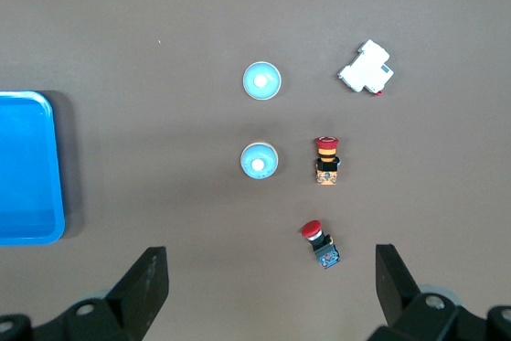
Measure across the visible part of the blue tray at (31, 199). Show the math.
Actual size ≈ 26.0 cm
Opposite edges: (32, 91), (32, 243)
Size in the image = 243 - 91 = 152 px
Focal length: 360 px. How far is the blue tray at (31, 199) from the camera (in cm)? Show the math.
Depth = focal length × actual size / size in the image = 360 × 26.0 / 152 = 61.6 cm
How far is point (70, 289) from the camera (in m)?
0.647
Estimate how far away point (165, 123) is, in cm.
60.9
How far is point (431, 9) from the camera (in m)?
0.586
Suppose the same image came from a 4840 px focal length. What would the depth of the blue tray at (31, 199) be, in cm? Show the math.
Depth = focal length × actual size / size in the image = 4840 × 26.0 / 152 = 827.9 cm
